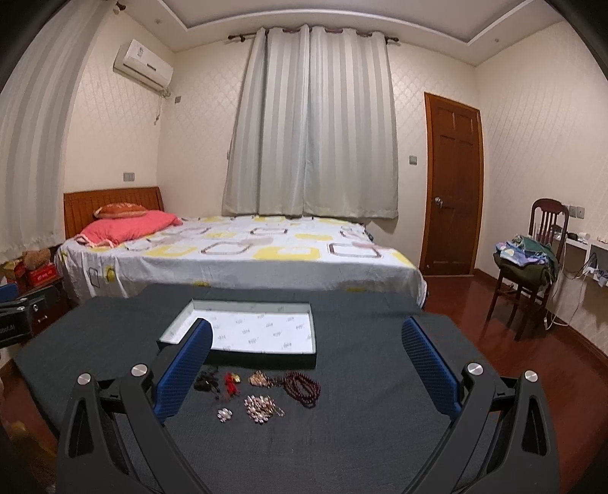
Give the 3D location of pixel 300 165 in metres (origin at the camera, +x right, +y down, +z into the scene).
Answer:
(-0.063, -0.825, 2.028)

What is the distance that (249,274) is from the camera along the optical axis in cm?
82.4

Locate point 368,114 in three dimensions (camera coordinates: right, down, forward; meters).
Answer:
(0.592, -1.367, 1.900)

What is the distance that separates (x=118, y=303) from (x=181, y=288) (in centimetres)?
25.9

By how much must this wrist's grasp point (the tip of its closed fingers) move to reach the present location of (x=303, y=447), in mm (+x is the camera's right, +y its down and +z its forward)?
(-6, 220, 103)

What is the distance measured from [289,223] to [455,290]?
5.735 ft

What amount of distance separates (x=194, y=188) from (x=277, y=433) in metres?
2.45

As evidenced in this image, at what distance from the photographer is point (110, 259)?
0.85 metres

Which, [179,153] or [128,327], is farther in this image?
[179,153]

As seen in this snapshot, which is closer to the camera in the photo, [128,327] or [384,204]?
[128,327]

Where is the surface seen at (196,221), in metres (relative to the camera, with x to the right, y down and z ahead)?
(-1.032, -0.319, 1.987)

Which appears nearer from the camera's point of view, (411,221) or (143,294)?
(143,294)

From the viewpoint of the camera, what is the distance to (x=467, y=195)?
2.12 m

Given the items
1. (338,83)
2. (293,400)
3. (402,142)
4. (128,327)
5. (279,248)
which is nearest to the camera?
(293,400)

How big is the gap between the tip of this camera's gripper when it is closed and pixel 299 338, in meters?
0.39

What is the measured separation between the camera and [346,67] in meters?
1.77

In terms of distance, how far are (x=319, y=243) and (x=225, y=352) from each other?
0.80 m

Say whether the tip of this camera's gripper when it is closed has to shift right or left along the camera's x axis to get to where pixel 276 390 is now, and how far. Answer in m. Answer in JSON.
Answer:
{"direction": "left", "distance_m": 0.052}

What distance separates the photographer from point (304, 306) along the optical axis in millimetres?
596

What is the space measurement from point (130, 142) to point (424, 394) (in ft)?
8.78

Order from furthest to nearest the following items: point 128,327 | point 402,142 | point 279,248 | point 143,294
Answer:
point 402,142 → point 279,248 → point 143,294 → point 128,327

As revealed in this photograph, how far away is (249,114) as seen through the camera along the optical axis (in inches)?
76.10

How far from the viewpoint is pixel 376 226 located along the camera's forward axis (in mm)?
2231

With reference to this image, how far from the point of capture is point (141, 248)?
1.01m

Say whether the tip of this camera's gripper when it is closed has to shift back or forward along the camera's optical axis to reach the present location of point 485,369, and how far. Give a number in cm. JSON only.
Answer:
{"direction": "back", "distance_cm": 7.0}

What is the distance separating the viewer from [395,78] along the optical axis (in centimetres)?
182.0

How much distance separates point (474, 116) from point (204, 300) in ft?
10.46
